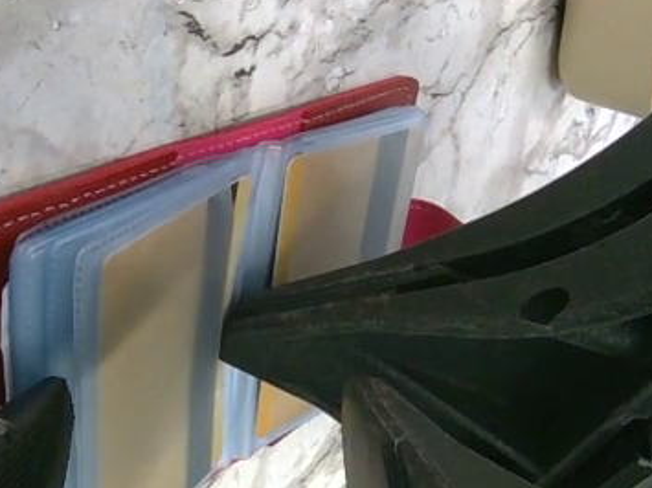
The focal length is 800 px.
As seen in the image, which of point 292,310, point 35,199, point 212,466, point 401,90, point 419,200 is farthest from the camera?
point 419,200

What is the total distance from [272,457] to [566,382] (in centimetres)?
12.1

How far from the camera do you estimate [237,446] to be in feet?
0.721

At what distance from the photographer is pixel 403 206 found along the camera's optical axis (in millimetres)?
243

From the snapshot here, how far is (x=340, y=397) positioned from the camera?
0.623 feet

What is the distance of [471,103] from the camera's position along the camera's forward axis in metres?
0.292

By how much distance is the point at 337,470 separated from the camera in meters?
0.317

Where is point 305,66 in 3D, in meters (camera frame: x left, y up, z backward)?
(0.005, 0.042, -0.195)

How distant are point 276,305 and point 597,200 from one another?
0.074 meters

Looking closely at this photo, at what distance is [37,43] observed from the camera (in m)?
0.127

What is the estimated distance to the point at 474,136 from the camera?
307mm

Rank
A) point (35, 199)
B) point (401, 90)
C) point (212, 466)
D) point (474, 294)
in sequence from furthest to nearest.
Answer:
point (401, 90) → point (212, 466) → point (474, 294) → point (35, 199)

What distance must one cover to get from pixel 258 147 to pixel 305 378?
0.182 feet

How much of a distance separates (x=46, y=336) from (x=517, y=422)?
0.334 ft

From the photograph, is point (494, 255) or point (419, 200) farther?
point (419, 200)

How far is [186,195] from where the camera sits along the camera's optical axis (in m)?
0.159

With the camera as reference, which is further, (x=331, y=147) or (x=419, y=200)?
(x=419, y=200)

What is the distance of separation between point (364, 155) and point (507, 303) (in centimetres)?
7.2

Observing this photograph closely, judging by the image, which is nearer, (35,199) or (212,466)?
(35,199)

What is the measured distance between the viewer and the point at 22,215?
0.133 meters

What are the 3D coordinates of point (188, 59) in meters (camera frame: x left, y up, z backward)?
(0.028, 0.037, -0.160)

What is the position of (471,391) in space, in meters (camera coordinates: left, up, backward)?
(-0.031, -0.033, -0.177)

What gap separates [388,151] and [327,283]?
2.11 inches
